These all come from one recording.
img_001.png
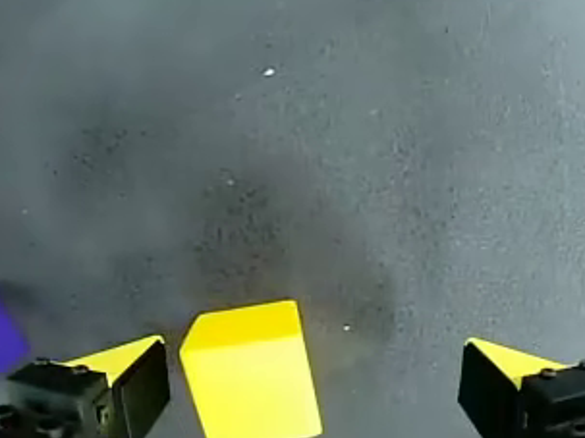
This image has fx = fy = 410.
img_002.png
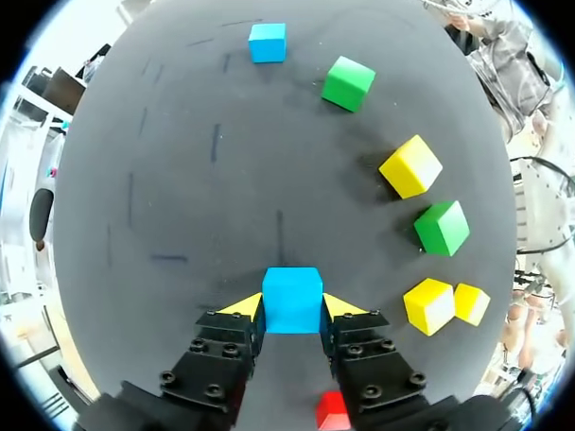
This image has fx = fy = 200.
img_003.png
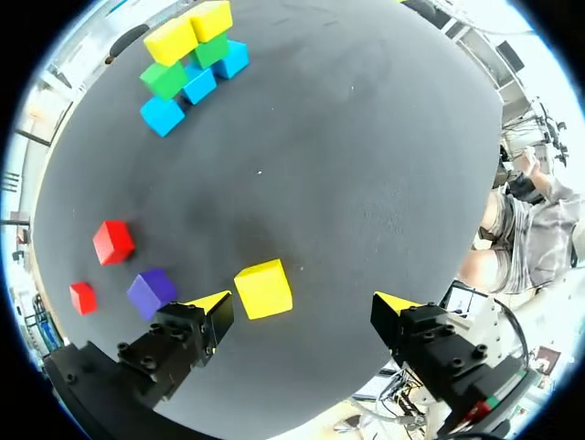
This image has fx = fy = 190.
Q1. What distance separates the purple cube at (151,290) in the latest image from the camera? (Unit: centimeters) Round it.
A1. 10

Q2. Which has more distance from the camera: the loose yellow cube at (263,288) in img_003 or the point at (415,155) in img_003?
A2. point at (415,155) in img_003

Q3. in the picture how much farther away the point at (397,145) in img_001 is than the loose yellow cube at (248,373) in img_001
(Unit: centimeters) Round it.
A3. 3

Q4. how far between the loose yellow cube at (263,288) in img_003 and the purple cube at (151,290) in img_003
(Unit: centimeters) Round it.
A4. 9

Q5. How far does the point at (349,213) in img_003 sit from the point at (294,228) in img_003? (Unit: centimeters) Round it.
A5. 5

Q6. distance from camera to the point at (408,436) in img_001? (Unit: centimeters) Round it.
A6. 13

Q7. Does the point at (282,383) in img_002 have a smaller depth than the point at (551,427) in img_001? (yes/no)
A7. no

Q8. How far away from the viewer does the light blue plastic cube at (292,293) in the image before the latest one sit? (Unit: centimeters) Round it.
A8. 10

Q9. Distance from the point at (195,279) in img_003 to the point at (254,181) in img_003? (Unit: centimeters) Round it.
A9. 9

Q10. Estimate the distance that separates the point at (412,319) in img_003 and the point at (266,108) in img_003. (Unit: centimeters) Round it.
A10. 18

